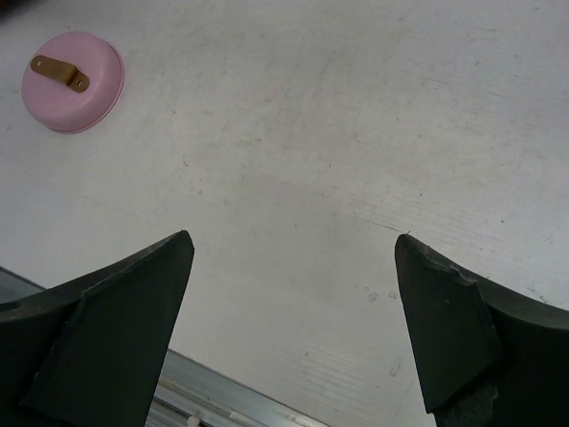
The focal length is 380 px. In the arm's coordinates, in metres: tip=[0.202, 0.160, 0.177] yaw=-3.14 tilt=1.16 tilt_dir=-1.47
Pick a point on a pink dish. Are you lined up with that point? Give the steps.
Pink dish: at (54, 101)
Spot straight below the gripper: (346, 274)
Offset right in the picture ≈ -0.290 m
Offset up in the picture ≈ 0.171 m
Picture right, in the arm's axes = (cos(yaw), sin(yaw)) = (cos(-3.14), sin(-3.14)) = (-1.000, -0.002)
Picture up, in the arm's axes = (-sin(yaw), cos(yaw)) = (0.002, -1.000)
Move = offset right × picture right + offset up × picture up = -0.290 × (-1.000, -0.002) + 0.171 × (0.002, -1.000) = (0.290, -0.170) m
Target = tip + move = (0.202, 0.160) + (0.290, -0.170) = (0.492, -0.010) m
Distance to move = √(0.290² + (-0.170)²) = 0.336 m
Lined up (within 0.02 m)? 0.336 ≥ 0.02, so no
